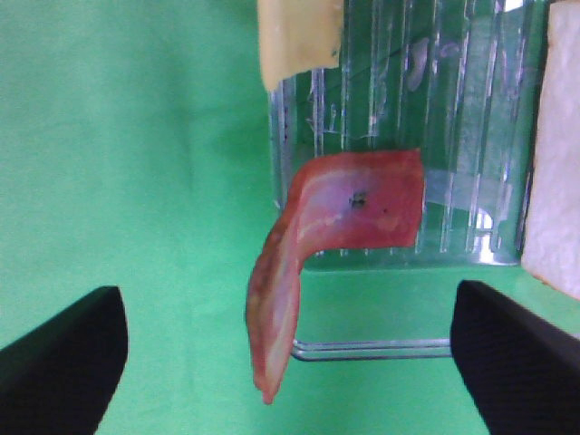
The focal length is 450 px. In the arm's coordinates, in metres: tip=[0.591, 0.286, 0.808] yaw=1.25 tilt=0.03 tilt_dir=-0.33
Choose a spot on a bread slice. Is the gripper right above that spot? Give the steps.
Bread slice: pixel (550, 257)
Going straight down, the gripper lands at: (287, 315)
Error right in the image ≈ 0.104 m
Error up in the image ≈ -0.012 m (measured in the arm's xy plane; from this camera angle, the point appears above the landing spot)
Image right, in the arm's axes = (cos(yaw), sin(yaw)) = (cos(1.25), sin(1.25)) = (0.315, 0.949)
Image up, in the arm's axes = (-sin(yaw), cos(yaw)) = (-0.949, 0.315)
Move = error right × image right + error up × image up = 0.104 × (0.315, 0.949) + (-0.012) × (-0.949, 0.315) = (0.044, 0.095) m
Goal = tip + move = (0.591, 0.286) + (0.044, 0.095) = (0.635, 0.381) m
Length of the move = √(0.044² + 0.095²) = 0.105 m
Lined up (within 0.02 m)? 0.105 ≥ 0.02, so no
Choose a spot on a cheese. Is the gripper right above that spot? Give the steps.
Cheese: pixel (301, 31)
Going straight down, the gripper lands at: (287, 315)
Error right in the image ≈ 0.003 m
Error up in the image ≈ 0.070 m
Image right, in the arm's axes = (cos(yaw), sin(yaw)) = (cos(1.25), sin(1.25)) = (0.315, 0.949)
Image up, in the arm's axes = (-sin(yaw), cos(yaw)) = (-0.949, 0.315)
Move = error right × image right + error up × image up = 0.003 × (0.315, 0.949) + 0.070 × (-0.949, 0.315) = (-0.065, 0.025) m
Goal = tip + move = (0.591, 0.286) + (-0.065, 0.025) = (0.526, 0.311) m
Length of the move = √((-0.065)² + 0.025²) = 0.070 m
Lined up (within 0.02 m)? 0.070 ≥ 0.02, so no
